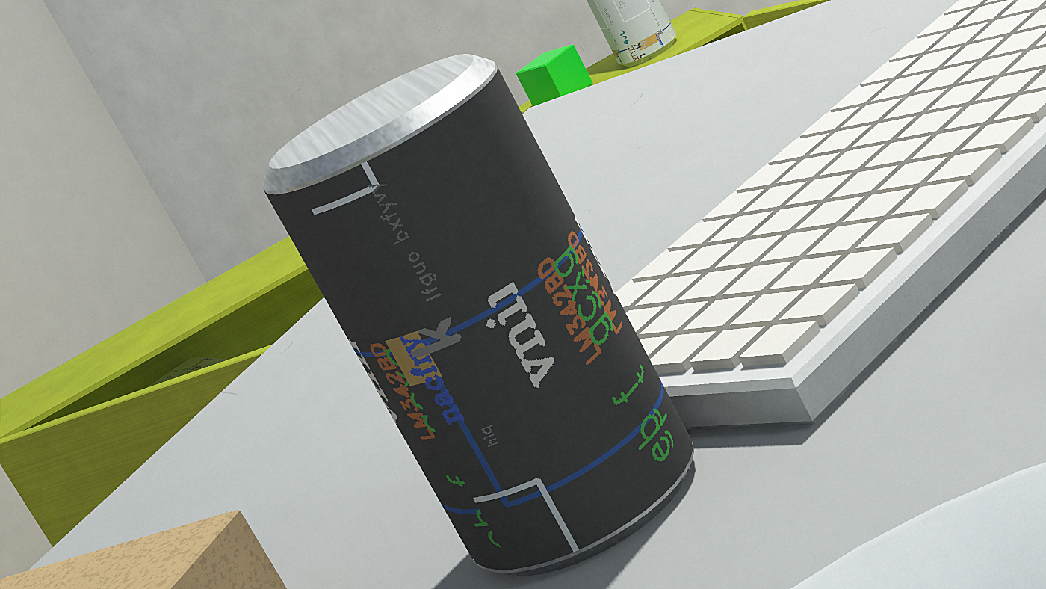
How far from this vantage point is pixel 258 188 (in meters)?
4.066

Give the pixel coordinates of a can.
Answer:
(483, 316)

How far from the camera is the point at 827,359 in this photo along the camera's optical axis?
52.6 centimetres

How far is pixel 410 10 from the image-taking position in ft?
12.081

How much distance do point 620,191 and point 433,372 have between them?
0.329 metres

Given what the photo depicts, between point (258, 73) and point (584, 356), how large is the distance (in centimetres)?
348.3

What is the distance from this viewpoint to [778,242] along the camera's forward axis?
0.613m

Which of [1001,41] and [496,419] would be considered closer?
[496,419]

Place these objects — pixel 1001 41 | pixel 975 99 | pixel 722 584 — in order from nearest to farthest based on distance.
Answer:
pixel 722 584 < pixel 975 99 < pixel 1001 41

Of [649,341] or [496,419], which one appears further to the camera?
[649,341]

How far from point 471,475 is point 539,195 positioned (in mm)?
72

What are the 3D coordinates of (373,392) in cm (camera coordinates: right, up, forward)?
(-5.4, -3.5, 73.2)

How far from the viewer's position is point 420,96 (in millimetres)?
494

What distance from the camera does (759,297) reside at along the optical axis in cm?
57.5

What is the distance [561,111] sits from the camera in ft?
3.291

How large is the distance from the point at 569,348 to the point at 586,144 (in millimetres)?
424

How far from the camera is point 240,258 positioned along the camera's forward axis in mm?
4184

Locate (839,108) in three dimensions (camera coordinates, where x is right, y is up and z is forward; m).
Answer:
(0.110, 0.065, 0.709)
